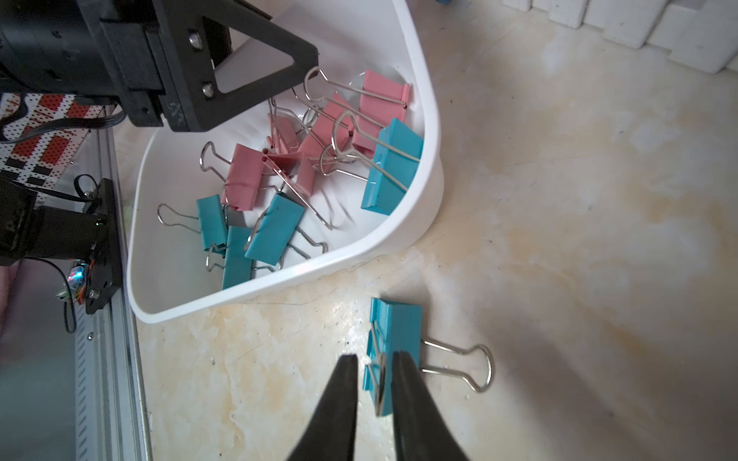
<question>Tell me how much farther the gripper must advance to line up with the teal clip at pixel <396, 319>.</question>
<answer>3.9 cm.</answer>
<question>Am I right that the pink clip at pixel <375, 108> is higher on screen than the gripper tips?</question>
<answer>Yes.</answer>
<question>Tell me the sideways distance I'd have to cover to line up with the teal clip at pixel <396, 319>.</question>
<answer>1.2 cm to the right.</answer>
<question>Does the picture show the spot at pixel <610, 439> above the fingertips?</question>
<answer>No.</answer>
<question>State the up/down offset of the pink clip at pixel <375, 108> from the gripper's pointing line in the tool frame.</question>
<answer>7.7 cm up.</answer>
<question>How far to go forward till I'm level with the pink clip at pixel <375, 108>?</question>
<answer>13.0 cm.</answer>
